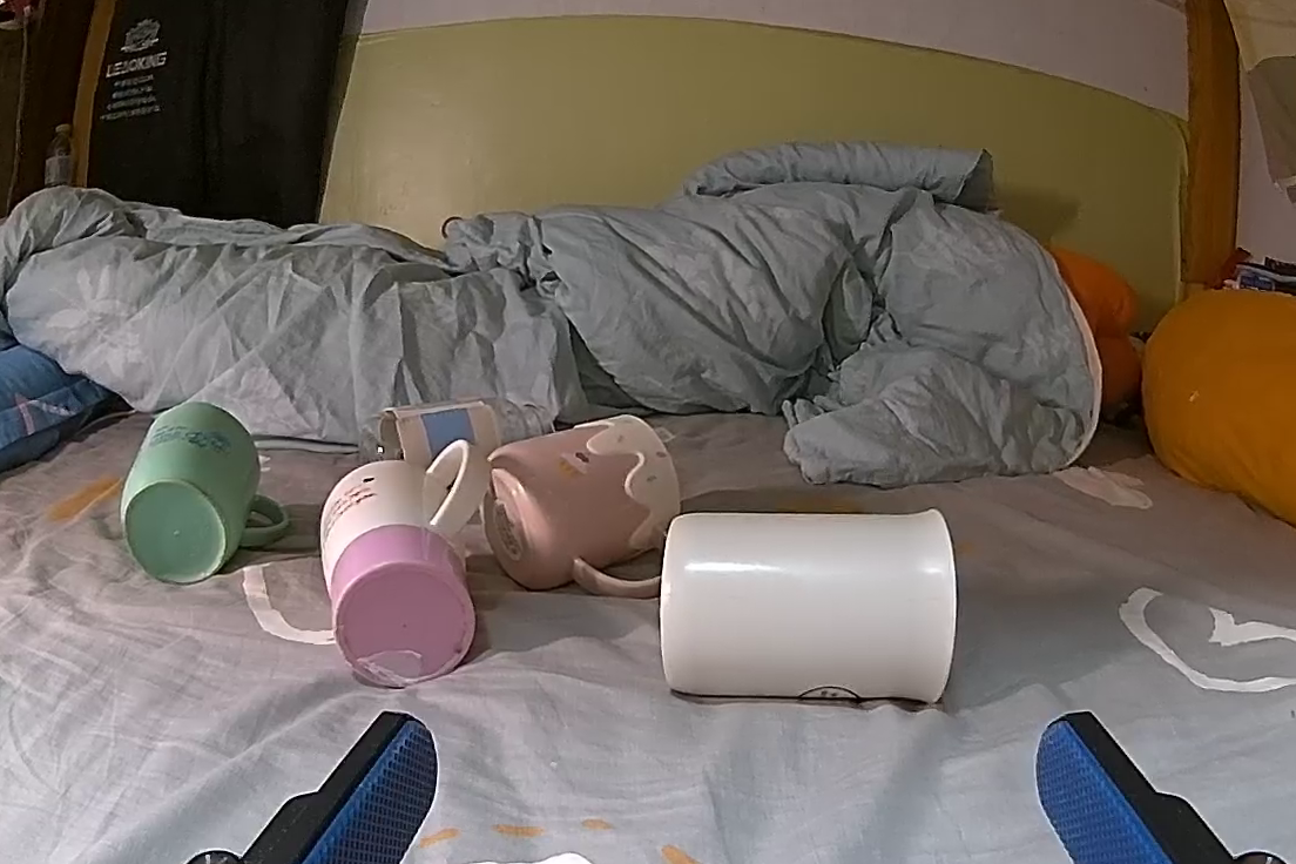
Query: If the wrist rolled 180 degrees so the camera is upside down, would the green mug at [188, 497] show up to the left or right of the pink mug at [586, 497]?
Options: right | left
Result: right
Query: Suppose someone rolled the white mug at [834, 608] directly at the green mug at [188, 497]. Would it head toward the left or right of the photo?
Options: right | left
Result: left
